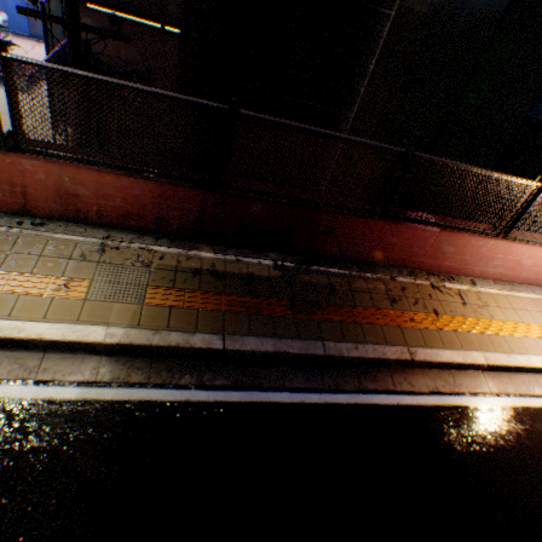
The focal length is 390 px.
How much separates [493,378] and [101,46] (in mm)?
15889

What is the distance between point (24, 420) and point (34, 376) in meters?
0.47

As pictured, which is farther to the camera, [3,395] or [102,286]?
[102,286]

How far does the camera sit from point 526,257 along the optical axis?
7112mm

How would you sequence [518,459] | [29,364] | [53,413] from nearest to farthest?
[53,413] → [29,364] → [518,459]

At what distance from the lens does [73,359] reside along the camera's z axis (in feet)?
15.4

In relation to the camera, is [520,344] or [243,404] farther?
[520,344]

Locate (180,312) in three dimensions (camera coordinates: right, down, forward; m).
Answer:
(-1.16, 0.54, 5.26)

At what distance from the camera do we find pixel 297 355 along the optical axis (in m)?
5.26

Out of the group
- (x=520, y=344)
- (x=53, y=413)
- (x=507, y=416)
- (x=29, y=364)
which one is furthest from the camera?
(x=520, y=344)

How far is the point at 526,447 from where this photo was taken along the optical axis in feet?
17.3

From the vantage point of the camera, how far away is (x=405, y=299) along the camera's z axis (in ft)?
21.4

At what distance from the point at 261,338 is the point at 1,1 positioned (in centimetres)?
2811

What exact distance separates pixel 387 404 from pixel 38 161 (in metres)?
5.57

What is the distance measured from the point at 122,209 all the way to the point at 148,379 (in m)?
2.48

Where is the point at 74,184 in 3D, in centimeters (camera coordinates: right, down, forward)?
(-261, -118, 543)

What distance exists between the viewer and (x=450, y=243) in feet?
22.0

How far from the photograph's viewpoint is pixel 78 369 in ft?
15.2

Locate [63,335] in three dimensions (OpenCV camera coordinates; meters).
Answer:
(-2.32, 0.72, 4.66)

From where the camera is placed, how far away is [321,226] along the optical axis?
6231 millimetres

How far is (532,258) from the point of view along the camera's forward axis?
7150 millimetres

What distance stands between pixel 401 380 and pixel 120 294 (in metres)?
4.06
